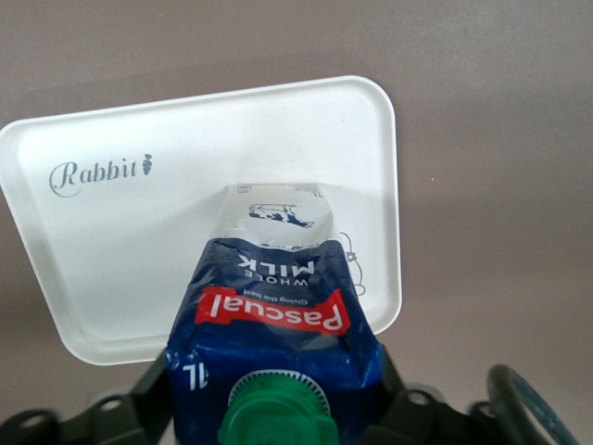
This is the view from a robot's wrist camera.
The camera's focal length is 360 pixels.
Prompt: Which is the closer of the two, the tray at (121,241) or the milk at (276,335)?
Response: The milk.

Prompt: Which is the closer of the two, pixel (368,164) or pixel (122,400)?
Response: Pixel (122,400).

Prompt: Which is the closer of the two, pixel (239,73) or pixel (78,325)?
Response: Pixel (239,73).

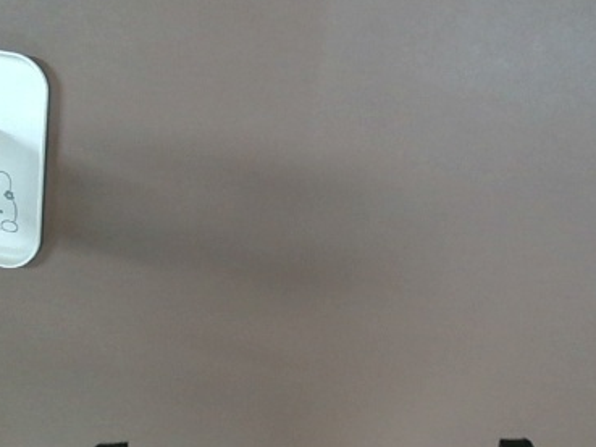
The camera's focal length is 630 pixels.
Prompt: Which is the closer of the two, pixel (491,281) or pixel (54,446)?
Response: Pixel (491,281).

